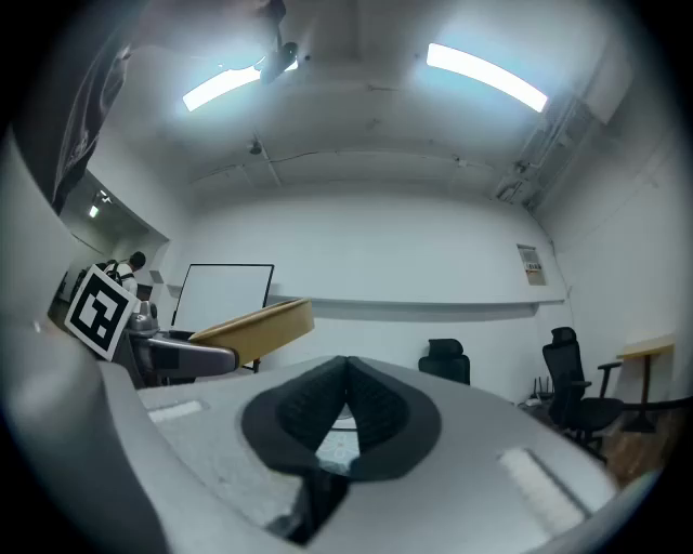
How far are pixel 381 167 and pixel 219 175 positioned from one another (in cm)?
225.0

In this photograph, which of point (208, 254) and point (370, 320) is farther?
point (208, 254)

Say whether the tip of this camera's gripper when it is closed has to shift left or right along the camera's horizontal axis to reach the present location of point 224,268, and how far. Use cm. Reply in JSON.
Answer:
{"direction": "left", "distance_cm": 121.0}

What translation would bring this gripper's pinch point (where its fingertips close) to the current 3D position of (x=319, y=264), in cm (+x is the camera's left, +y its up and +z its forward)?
(25.4, 16.3, 142.5)

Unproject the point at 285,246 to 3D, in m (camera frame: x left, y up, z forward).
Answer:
(0.649, 0.314, 1.636)

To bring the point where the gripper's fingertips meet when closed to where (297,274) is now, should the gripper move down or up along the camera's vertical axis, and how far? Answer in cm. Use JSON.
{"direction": "up", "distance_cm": 7.1}

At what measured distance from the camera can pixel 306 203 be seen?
183.1 cm

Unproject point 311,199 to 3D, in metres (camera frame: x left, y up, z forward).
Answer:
(0.438, 0.927, 1.853)

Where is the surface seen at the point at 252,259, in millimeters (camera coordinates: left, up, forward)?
(1012, 183, 1608)

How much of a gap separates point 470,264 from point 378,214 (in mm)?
1099

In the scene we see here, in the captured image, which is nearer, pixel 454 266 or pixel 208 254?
pixel 454 266

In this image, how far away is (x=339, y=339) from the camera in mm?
1408

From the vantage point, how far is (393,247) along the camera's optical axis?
1.552 m

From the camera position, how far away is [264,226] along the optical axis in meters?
1.755

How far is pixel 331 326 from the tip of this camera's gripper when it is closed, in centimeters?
141.3

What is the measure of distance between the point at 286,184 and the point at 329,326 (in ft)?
6.314

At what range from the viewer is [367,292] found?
140.9cm

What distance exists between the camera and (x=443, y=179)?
1.763 meters

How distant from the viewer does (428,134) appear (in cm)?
138.5

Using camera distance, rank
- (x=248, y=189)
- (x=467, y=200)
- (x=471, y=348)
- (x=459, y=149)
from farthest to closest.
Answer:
1. (x=248, y=189)
2. (x=467, y=200)
3. (x=459, y=149)
4. (x=471, y=348)

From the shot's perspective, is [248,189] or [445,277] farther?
[248,189]

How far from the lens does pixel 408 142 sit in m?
1.513

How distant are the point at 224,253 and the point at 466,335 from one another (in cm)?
274.2

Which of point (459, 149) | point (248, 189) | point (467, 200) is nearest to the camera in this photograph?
point (459, 149)

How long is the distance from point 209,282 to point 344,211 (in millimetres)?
1615

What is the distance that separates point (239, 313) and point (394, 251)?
4.959ft

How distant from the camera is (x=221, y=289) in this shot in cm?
133.0
